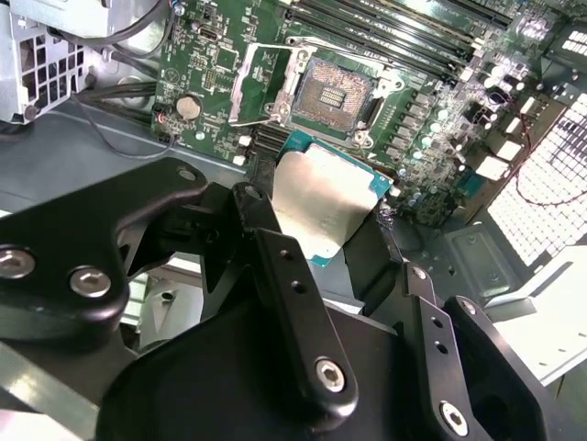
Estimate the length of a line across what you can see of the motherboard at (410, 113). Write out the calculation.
True size ≈ 32.9 cm
Edge pixels: (153, 113), (559, 113)
Size in pixels = 559 - 153 = 406 px
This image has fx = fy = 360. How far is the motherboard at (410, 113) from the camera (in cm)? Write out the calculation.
Depth = focal length * true size / size in pixels = 360 * 32.9 / 406 = 29.2 cm
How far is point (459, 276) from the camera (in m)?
0.29
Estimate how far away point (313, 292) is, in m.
0.08
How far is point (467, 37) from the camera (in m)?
0.27
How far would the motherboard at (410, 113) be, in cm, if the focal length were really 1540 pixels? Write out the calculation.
Depth = focal length * true size / size in pixels = 1540 * 32.9 / 406 = 124.8 cm
